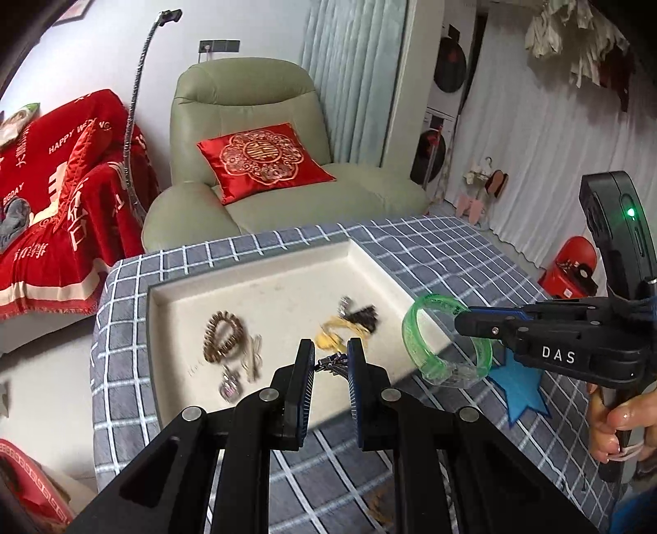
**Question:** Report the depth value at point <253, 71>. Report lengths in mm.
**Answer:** 836mm.

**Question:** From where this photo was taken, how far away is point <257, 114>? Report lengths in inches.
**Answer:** 36.5in.

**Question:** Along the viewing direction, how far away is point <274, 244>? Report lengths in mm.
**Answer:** 393mm.

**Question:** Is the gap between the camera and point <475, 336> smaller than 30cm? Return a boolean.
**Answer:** True

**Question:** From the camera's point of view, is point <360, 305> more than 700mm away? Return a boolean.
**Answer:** False

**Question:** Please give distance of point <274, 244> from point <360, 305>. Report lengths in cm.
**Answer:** 17.3cm.

